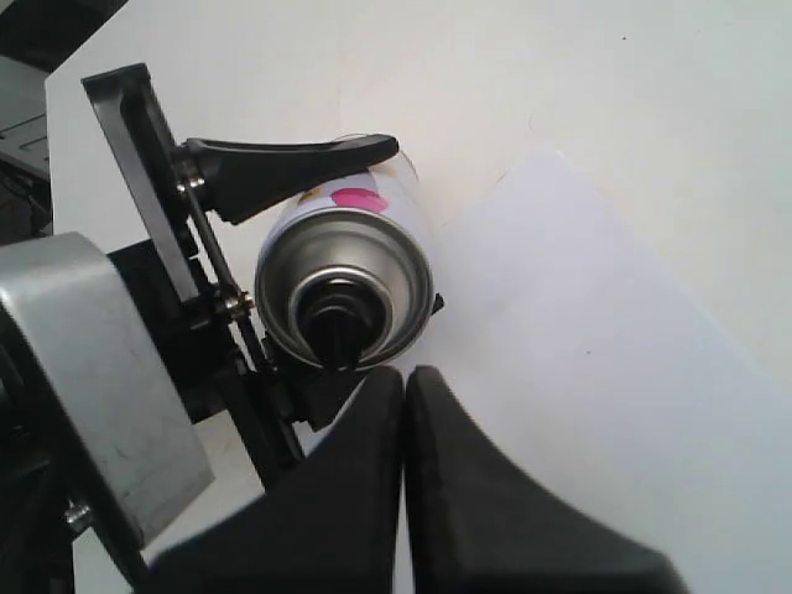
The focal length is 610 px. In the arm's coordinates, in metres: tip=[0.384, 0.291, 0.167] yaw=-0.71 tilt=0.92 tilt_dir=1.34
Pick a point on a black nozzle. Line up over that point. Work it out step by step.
Black nozzle: at (339, 312)
Where the gripper would land: (610, 504)
Gap right in the image ~ -0.043 m
Gap up in the image ~ 0.046 m
Image right, in the arm's axes = (cos(yaw), sin(yaw)) = (cos(-0.71), sin(-0.71)) = (0.758, -0.652)
Image up, in the arm's axes = (-sin(yaw), cos(yaw)) = (0.652, 0.758)
Move = gap right * image right + gap up * image up = -0.043 * (0.758, -0.652) + 0.046 * (0.652, 0.758) = (-0.003, 0.063) m
New position = tip + move = (0.384, 0.291) + (-0.003, 0.063) = (0.381, 0.354) m
Distance to move = sqrt((-0.003)**2 + 0.063**2) = 0.063 m
Lined up to begin with (within 0.02 m)? 0.063 >= 0.02, so no
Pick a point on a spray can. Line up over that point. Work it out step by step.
Spray can: at (344, 287)
Where the gripper would land: (610, 504)
Gap right in the image ~ -0.043 m
Gap up in the image ~ 0.055 m
Image right, in the arm's axes = (cos(yaw), sin(yaw)) = (cos(-0.71), sin(-0.71)) = (0.758, -0.652)
Image up, in the arm's axes = (-sin(yaw), cos(yaw)) = (0.652, 0.758)
Move = gap right * image right + gap up * image up = -0.043 * (0.758, -0.652) + 0.055 * (0.652, 0.758) = (0.003, 0.070) m
New position = tip + move = (0.384, 0.291) + (0.003, 0.070) = (0.387, 0.361) m
Distance to move = sqrt(0.003**2 + 0.070**2) = 0.070 m
Lined up to begin with (within 0.02 m)? 0.070 >= 0.02, so no
